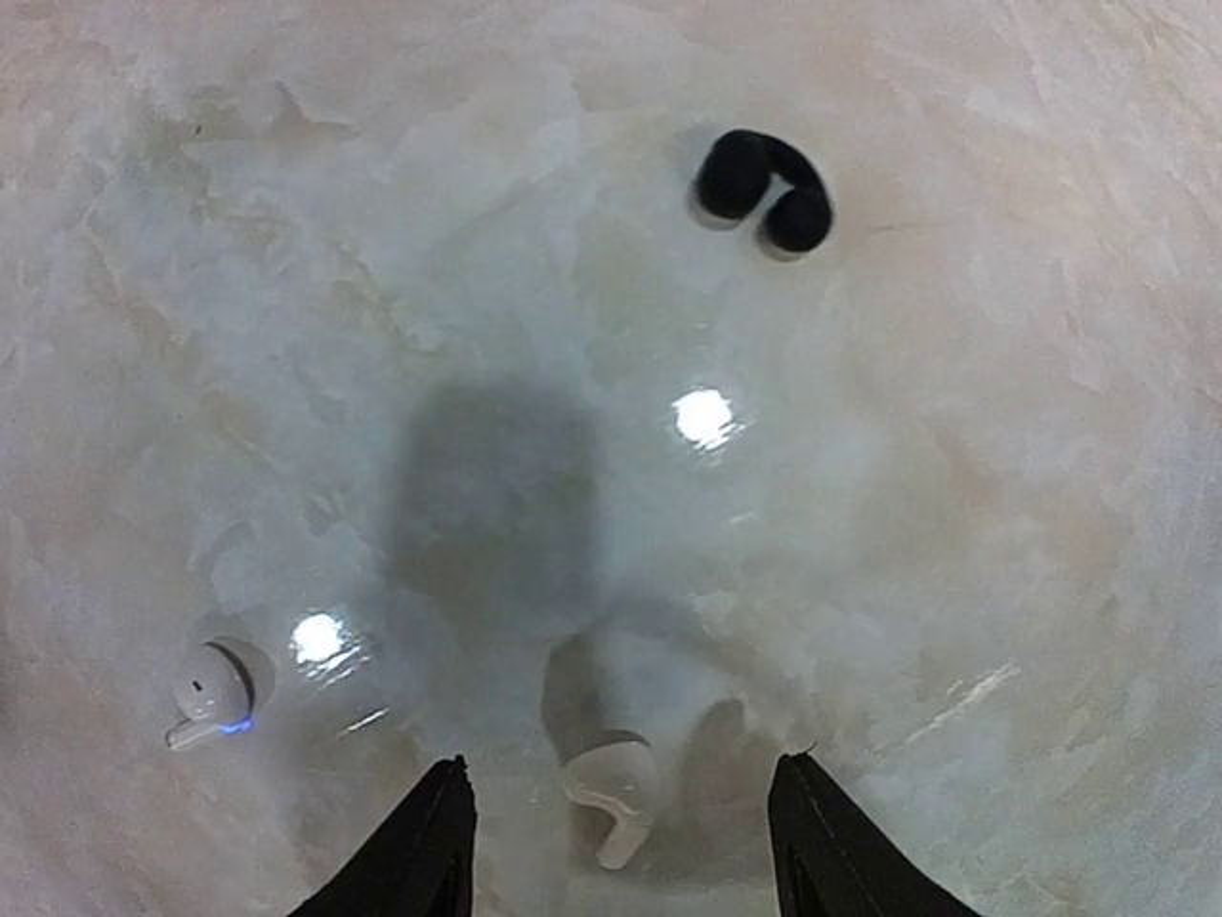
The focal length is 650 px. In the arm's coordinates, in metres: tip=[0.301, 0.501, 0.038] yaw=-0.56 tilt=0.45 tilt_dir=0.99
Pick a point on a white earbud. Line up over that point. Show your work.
White earbud: at (214, 688)
Where the gripper would land: (618, 727)
Error right in the image: about -0.082 m
Error up in the image: about 0.008 m
Image right, in the arm's axes = (cos(yaw), sin(yaw)) = (cos(-0.56), sin(-0.56)) = (0.847, -0.531)
Image up, in the arm's axes = (-sin(yaw), cos(yaw)) = (0.531, 0.847)
Move = error right * image right + error up * image up = -0.082 * (0.847, -0.531) + 0.008 * (0.531, 0.847) = (-0.065, 0.050) m
Target = tip + move = (0.301, 0.501) + (-0.065, 0.050) = (0.236, 0.551) m
Distance to move = sqrt((-0.065)^2 + 0.050^2) = 0.082 m
Lined up already (within 0.02 m)? 0.082 >= 0.02, so no
